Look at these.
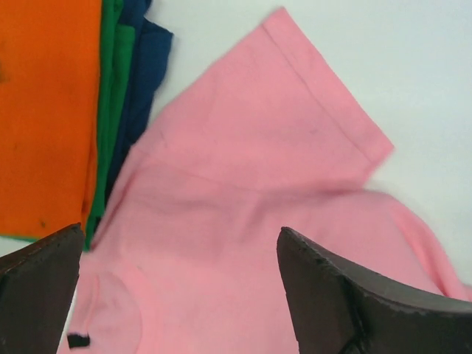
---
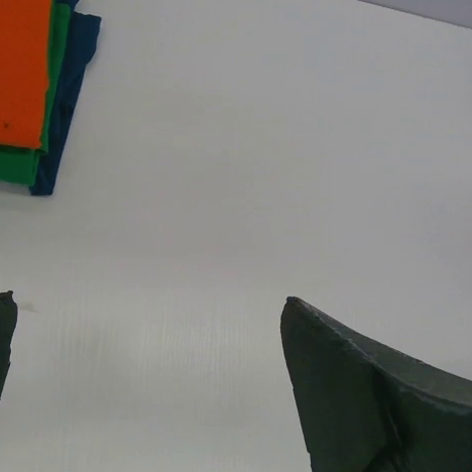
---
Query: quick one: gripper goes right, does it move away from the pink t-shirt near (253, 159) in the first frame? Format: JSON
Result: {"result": false}
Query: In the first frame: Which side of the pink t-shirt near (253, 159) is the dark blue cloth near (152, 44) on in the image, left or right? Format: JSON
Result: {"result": "left"}
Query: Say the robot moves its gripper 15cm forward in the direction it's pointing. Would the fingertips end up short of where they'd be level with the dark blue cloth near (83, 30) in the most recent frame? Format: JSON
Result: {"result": true}
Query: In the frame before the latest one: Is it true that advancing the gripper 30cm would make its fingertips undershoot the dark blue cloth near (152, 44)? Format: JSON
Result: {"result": false}
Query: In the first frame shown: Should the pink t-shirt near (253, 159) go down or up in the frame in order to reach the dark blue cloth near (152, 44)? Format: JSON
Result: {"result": "up"}
